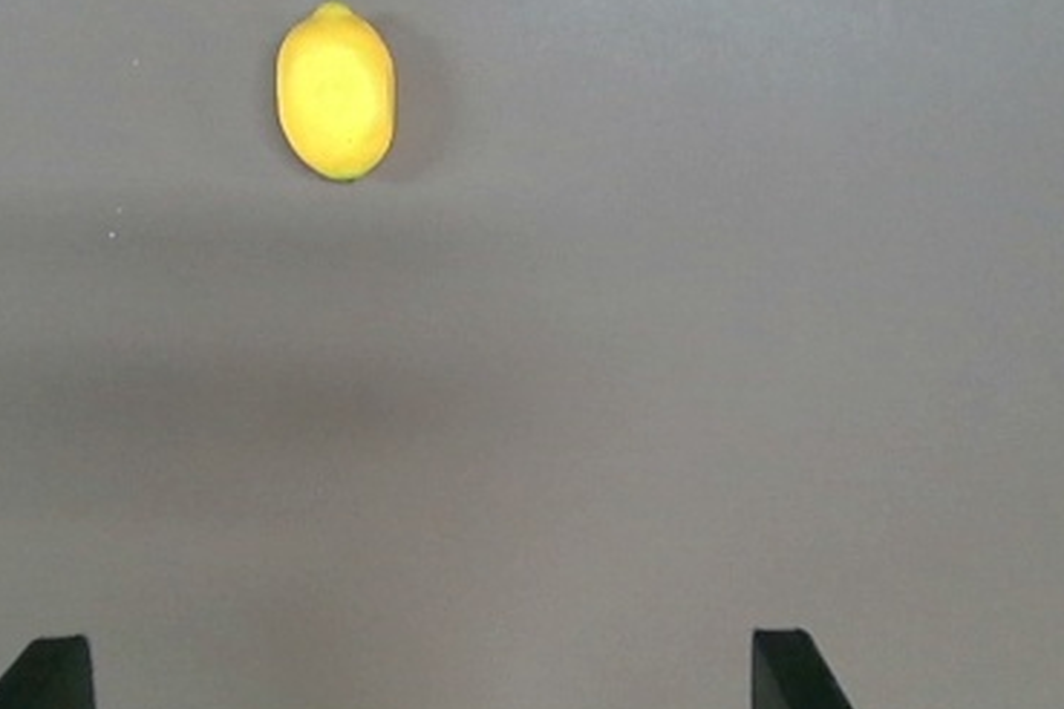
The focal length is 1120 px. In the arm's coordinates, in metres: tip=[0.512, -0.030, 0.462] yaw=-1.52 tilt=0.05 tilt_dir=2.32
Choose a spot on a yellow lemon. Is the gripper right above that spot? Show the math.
Yellow lemon: at (333, 56)
Spot straight below the gripper: (502, 229)
Gap right in the image ≈ -0.082 m
Gap up in the image ≈ 0.095 m
Image right, in the arm's axes = (cos(yaw), sin(yaw)) = (cos(-1.52), sin(-1.52)) = (0.051, -0.999)
Image up, in the arm's axes = (-sin(yaw), cos(yaw)) = (0.999, 0.051)
Move = gap right × image right + gap up × image up = -0.082 × (0.051, -0.999) + 0.095 × (0.999, 0.051) = (0.091, 0.087) m
New position = tip + move = (0.512, -0.030) + (0.091, 0.087) = (0.603, 0.057) m
Length of the move = √(0.091² + 0.087²) = 0.126 m
Lined up (within 0.02 m)? 0.126 ≥ 0.02, so no
